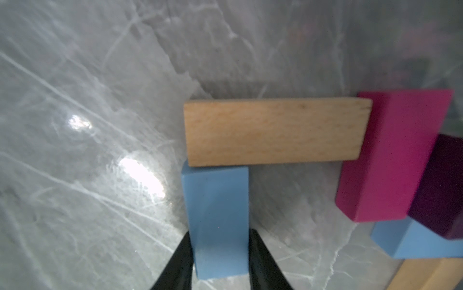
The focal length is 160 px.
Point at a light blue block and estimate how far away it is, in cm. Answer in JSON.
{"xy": [216, 187], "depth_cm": 6.9}
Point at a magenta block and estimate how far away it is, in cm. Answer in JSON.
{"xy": [380, 178], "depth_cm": 7.4}
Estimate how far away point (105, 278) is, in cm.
9.8
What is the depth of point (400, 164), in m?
0.07
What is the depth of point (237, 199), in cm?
7.2
